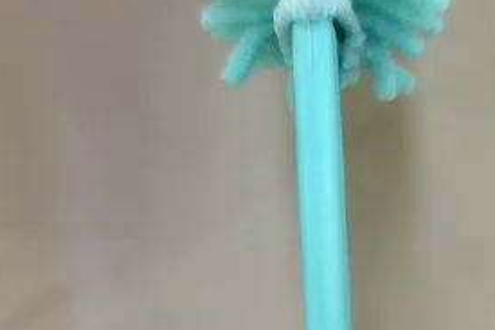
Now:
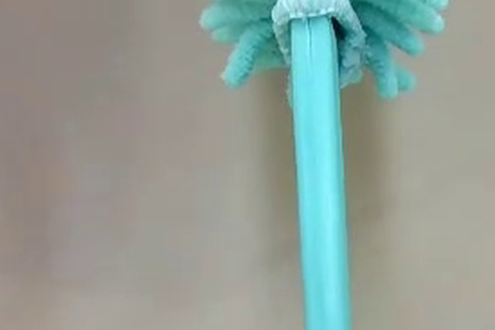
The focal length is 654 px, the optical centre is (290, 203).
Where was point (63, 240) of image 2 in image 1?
[59, 192]
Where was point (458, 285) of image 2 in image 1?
[434, 205]
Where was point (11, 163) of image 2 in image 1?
[7, 126]
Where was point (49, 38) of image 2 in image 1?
[36, 9]
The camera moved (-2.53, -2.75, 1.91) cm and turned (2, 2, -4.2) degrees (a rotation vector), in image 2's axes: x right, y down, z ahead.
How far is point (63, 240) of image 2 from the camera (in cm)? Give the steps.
Same point in image 1: (59, 192)
Lens distortion: too large to triangulate
Depth by eye ≈ 38.1 cm
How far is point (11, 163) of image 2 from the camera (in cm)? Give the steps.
Same point in image 1: (7, 126)
Lens distortion: too large to triangulate
Depth by eye ≈ 39.3 cm
